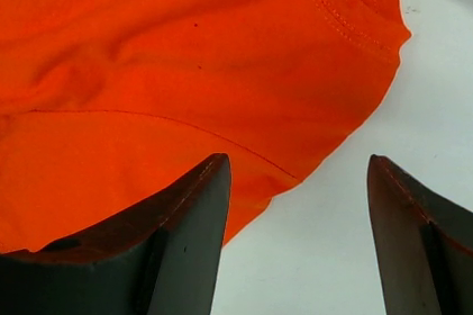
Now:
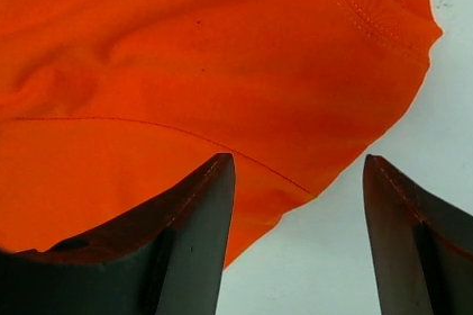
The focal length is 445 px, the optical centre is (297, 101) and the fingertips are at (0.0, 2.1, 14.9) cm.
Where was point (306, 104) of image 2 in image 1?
[292, 97]
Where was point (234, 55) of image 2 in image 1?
[227, 54]
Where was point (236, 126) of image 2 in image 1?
[230, 118]
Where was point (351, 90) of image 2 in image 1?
[330, 85]
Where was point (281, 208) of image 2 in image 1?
[271, 192]
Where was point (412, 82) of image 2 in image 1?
[385, 78]
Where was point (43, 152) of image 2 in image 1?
[56, 141]
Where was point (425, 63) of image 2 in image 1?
[395, 61]
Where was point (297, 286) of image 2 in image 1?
[286, 266]
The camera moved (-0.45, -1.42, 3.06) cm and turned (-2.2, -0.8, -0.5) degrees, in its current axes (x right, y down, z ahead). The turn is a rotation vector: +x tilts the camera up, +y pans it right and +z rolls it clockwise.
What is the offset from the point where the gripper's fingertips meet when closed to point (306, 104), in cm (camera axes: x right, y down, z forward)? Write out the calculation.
Match in image 1: (292, 97)
Lens distortion: small
Corrected for the turn = (292, 97) rotated by (2.2, 0.8, 0.5) degrees = (298, 80)
Parallax in y = 80 - 104 = -24 px
Pixels from centre = 80 - 101 = -21 px
Depth = (focal length · move down - pixels from centre · move ahead) / parallax = (445 · (-1.42) - (-21) · 3.06) / (-24) = (-631.9 - (-64.26)) / (-24) = -567.64 / (-24) = 23.7 cm
Right of the camera = (x - centre x) · depth / focal length = (306 - 297) · 23.7 / 445 = 0.5 cm
Down from the camera = (y - centre y) · depth / focal length = (104 - 101) · 23.7 / 445 = 0.2 cm
Offset = (right, down, depth) - fingertips = (0.5, 0.2, 23.7) - (0.0, 2.1, 14.9) = (0.5, -1.9, 8.8) cm
Between the fingers? no
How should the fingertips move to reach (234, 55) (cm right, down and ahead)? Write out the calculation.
Match in image 1: (227, 54)
Lens distortion: small
Corrected for the turn = (227, 54) rotated by (2.2, 0.8, 0.5) degrees = (234, 36)
Parallax in y = 36 - 55 = -19 px
Pixels from centre = 36 - 101 = -65 px
Depth = (focal length · move down - pixels from centre · move ahead) / parallax = (445 · (-1.42) - (-65) · 3.06) / (-19) = (-631.9 - (-198.9)) / (-19) = -433 / (-19) = 22.8 cm
Right of the camera = (x - centre x) · depth / focal length = (234 - 297) · 22.8 / 445 = -3.2 cm
Down from the camera = (y - centre y) · depth / focal length = (55 - 101) · 22.8 / 445 = -2.4 cm
Offset = (right, down, depth) - fingertips = (-3.2, -2.4, 22.8) - (0.0, 2.1, 14.9) = (-3.2, -4.5, 7.9) cm
Between the fingers? no
